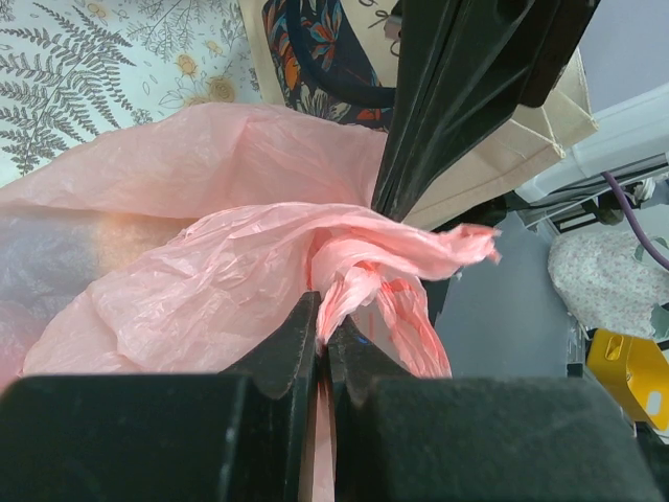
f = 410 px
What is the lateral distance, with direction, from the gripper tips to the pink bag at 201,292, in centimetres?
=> Laterally, the pink bag at 201,292 lies away from the gripper tips by 4.7 cm left.
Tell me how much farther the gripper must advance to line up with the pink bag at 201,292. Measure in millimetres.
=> The approach depth from the fingertips to the pink bag at 201,292 is about 7 mm.
